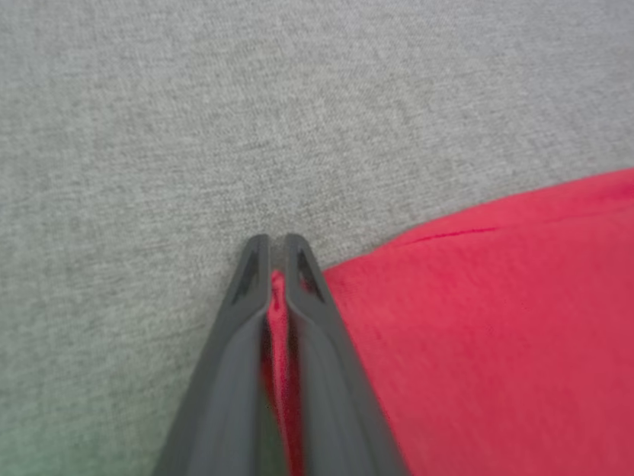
<question>Say how far the surface at x=11, y=43 is from the red cloth at x=563, y=325.</question>
<answer>6.7 inches</answer>
<question>Estimate how far from the lens the surface at x=424, y=271 is.</question>
<answer>Approximately 3.9 inches.</answer>
<question>Distance of the red cloth at x=563, y=325 from the lens?</question>
<answer>It's roughly 4.0 inches from the lens.</answer>
<question>Which one is closer up, the surface at x=414, y=46 or the surface at x=561, y=302?</question>
<answer>The surface at x=561, y=302 is closest.</answer>
<question>Camera-to-surface at x=530, y=329 range?</question>
<answer>About 3.9 inches.</answer>
<question>Say how far the surface at x=535, y=358 is from the surface at x=414, y=46.</question>
<answer>~4.0 inches</answer>
<question>Distance between the surface at x=530, y=329 and the surface at x=424, y=271 please</question>
<answer>Roughly 1.2 inches in a straight line.</answer>
<question>Tell me the distance between the surface at x=561, y=302 and the surface at x=10, y=17.</question>
<answer>Around 7.0 inches, point to point.</answer>
